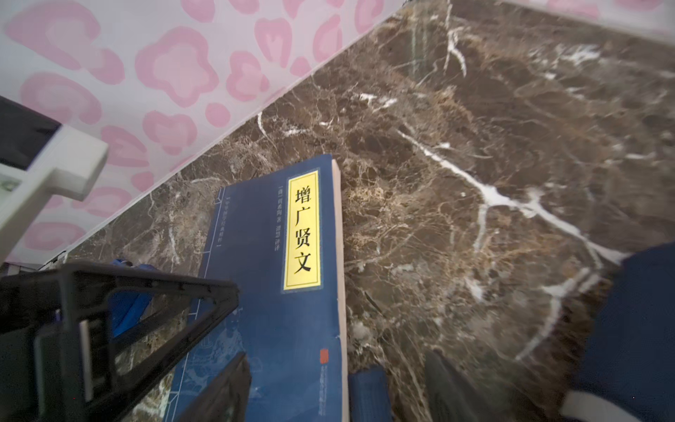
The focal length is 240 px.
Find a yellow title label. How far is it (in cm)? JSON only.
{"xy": [303, 236], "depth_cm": 18.6}
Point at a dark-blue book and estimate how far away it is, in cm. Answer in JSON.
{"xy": [272, 248], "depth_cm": 19.2}
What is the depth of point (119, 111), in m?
0.29
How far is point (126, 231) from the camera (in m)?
0.27
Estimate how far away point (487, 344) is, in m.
0.14
